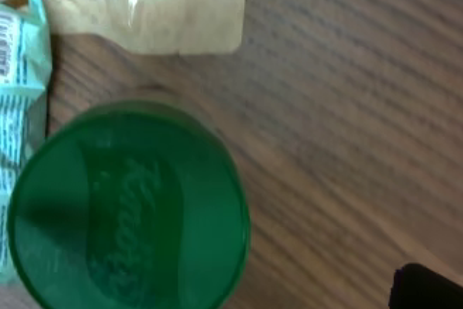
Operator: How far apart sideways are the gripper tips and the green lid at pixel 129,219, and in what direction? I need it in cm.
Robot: About 1.2 cm left.
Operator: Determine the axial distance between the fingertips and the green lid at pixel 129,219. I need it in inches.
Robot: I'd say 1.1 in.
